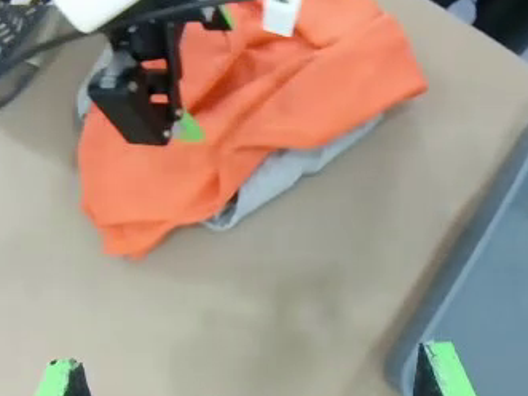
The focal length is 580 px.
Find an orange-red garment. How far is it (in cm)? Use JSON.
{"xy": [264, 91], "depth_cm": 44.3}
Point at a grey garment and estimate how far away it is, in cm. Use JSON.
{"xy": [525, 3], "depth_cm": 77.7}
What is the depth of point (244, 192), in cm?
45.6
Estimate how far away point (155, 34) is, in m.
0.305
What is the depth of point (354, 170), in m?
0.504
